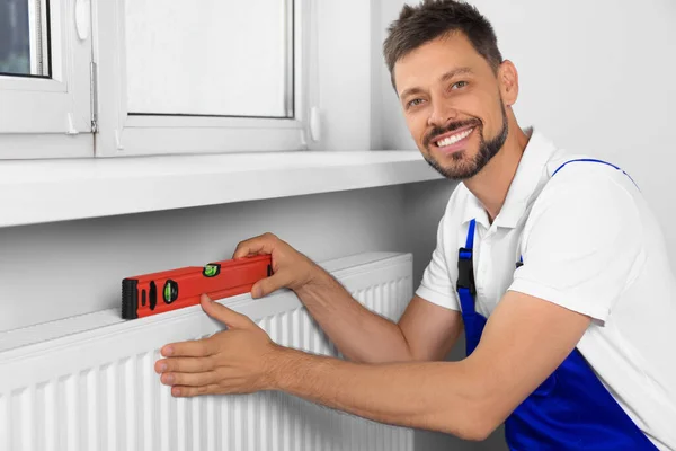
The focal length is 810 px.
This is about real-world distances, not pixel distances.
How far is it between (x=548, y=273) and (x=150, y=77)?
0.79 metres

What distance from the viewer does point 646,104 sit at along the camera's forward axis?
163 cm

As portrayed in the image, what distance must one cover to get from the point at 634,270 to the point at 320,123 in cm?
89

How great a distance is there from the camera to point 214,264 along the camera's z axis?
1183 mm

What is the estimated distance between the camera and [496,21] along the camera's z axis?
1771 mm

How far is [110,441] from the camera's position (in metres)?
1.02

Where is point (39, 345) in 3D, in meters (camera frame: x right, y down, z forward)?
(-0.34, 0.14, 0.94)

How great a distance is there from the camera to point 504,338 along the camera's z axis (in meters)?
1.09

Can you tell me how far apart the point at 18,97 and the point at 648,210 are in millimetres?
952

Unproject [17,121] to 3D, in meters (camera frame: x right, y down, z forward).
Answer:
(-0.47, -0.15, 1.20)

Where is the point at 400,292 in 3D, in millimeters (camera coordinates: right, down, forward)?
(124, 133, 1609)

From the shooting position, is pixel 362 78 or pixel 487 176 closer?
pixel 487 176

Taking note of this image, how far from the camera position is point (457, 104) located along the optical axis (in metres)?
1.32

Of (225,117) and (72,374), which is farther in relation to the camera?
(225,117)

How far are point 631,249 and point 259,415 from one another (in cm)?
60

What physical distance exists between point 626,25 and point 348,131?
2.10 ft

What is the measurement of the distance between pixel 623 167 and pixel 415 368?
0.79 meters

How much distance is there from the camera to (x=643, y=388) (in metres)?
1.22

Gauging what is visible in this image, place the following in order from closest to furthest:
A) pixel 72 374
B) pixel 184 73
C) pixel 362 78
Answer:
1. pixel 72 374
2. pixel 184 73
3. pixel 362 78

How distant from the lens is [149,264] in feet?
4.01

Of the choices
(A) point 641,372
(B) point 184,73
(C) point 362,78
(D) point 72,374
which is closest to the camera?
(D) point 72,374

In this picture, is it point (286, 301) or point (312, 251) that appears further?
point (312, 251)

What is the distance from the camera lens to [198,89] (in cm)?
158
